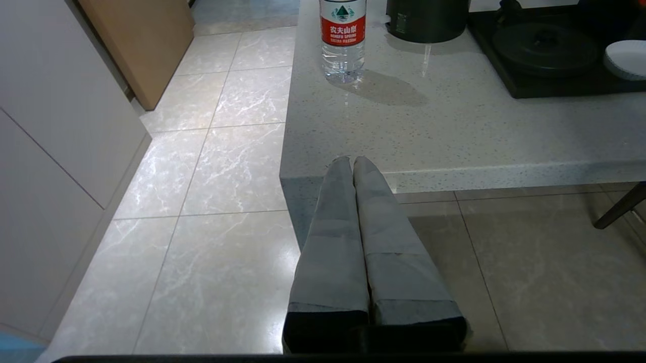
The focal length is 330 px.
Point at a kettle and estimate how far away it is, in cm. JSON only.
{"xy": [427, 20], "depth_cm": 53.3}
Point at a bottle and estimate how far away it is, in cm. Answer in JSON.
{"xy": [344, 31], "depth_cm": 42.9}
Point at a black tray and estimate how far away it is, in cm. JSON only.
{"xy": [597, 82], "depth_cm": 43.3}
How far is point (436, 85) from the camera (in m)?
0.476
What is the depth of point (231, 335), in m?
1.089
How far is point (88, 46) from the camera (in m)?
1.370
